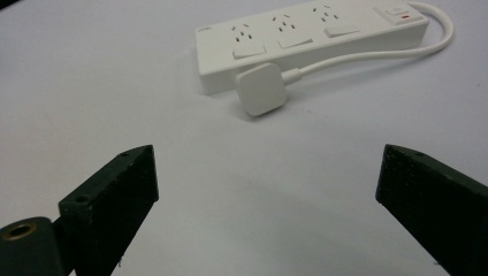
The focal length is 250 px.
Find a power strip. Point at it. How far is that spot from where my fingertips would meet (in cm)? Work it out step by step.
Where the fingertips would meet: at (263, 157), depth ≈ 11.2 cm
Power strip: at (307, 32), depth ≈ 23.7 cm
Forward = object depth - fingertip depth = 23.7 - 11.2 = 12.5 cm
Right of the fingertips ≈ 5.3 cm
Down from the fingertips ≈ -10.9 cm
Distance = sqrt(forward^2 + right^2 + down^2) = sqrt(12.5^2 + 5.3^2 + (-10.9)^2) = 17.4 cm
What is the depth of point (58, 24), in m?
0.40
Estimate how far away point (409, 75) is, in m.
0.22
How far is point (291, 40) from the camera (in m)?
0.23
